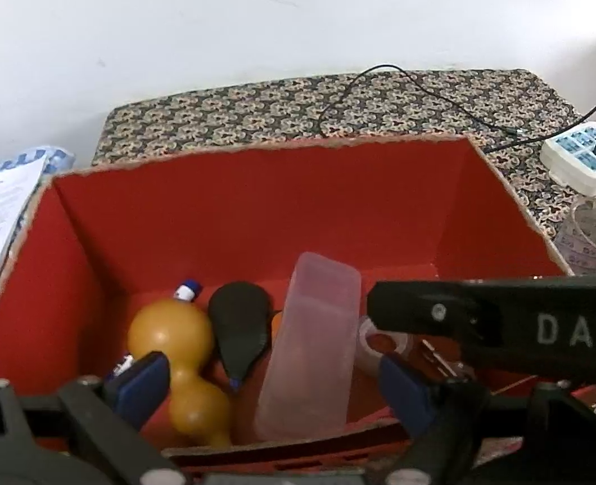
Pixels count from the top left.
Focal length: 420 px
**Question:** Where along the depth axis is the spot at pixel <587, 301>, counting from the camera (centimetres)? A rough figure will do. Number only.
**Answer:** 6

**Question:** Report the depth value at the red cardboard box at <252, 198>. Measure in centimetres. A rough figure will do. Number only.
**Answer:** 28

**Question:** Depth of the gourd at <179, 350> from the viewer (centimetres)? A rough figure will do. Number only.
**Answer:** 24

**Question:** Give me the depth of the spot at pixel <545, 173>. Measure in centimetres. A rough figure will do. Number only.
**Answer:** 45

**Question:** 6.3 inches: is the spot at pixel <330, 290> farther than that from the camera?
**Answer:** Yes.

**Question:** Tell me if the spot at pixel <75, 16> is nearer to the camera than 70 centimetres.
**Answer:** Yes.

